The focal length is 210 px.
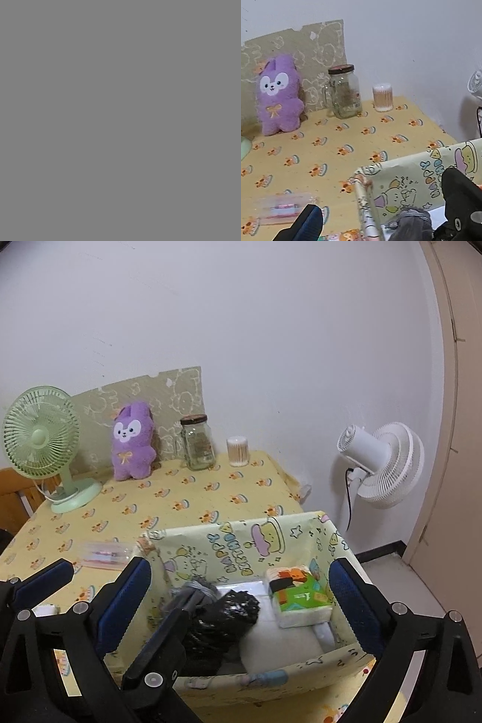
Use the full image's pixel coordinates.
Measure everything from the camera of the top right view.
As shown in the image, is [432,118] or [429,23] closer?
[429,23]

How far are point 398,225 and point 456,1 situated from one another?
77.8 cm

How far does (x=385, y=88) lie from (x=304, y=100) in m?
0.272

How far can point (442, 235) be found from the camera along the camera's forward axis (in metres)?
0.160

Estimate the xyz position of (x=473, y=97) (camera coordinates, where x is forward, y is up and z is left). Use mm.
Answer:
(821, 110, -469)

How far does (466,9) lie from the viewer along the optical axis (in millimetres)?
668

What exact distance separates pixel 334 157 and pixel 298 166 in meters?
0.077

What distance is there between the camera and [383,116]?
23.24 inches

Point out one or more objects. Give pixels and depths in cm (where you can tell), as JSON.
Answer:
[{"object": "clear pouch", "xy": [285, 208]}, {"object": "grey cloth", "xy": [410, 230], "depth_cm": 18.8}, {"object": "purple plush bunny", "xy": [279, 94], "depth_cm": 56.3}]

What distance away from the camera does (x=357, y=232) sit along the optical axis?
22.7 centimetres

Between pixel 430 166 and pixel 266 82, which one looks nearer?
pixel 430 166

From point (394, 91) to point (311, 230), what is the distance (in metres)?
0.685

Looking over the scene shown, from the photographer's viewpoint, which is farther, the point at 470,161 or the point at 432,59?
the point at 432,59

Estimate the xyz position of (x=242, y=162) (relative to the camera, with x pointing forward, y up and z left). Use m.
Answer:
(0.474, -0.092, 0.304)

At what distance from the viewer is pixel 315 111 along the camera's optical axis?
711 mm

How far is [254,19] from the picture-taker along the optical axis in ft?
1.831

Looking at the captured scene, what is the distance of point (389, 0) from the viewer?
623 mm

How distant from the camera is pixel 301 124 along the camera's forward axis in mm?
620
